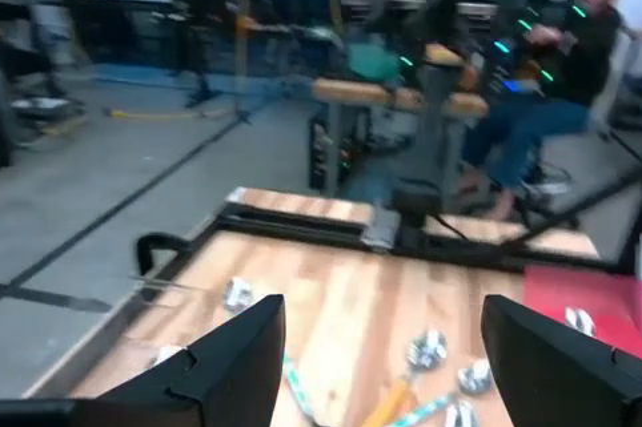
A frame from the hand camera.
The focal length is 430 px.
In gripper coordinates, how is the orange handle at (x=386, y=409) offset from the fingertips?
To bring the fingertips to the orange handle at (x=386, y=409), the gripper must move 3.7 cm right, 30.1 cm down and 30.7 cm forward.
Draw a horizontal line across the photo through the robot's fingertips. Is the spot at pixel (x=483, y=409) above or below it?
The spot at pixel (x=483, y=409) appears below the robot's fingertips in the photo.
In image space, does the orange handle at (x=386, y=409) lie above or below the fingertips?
The orange handle at (x=386, y=409) appears below the fingertips in the photo.
